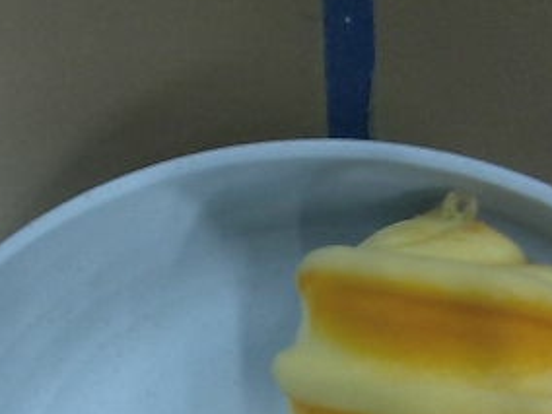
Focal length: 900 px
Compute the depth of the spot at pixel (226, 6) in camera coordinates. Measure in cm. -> Close to 18.1 cm.
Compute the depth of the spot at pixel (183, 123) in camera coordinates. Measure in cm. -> Close to 18.5 cm.
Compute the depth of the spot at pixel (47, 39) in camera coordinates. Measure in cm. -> Close to 18.5 cm.
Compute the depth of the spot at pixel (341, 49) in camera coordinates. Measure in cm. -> Close to 18.1 cm.
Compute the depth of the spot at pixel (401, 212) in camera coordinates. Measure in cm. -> Close to 16.8 cm.
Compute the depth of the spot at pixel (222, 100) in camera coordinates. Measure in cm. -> Close to 18.4 cm.
